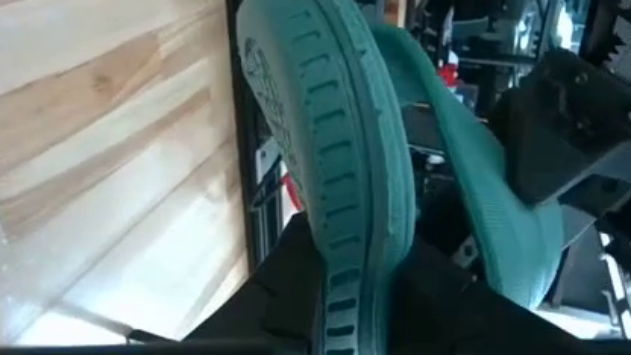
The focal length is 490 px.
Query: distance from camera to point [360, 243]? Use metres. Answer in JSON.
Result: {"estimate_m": 0.085}
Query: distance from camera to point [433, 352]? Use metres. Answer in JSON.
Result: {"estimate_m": 0.072}
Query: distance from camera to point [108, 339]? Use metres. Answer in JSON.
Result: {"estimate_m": 0.383}
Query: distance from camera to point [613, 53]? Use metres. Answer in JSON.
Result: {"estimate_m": 0.205}
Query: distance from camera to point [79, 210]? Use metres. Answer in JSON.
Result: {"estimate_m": 0.327}
